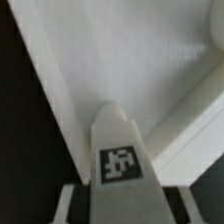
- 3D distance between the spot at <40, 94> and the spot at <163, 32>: 4.1 inches
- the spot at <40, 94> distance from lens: 5.2 inches
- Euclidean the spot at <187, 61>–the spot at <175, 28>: 0.8 inches
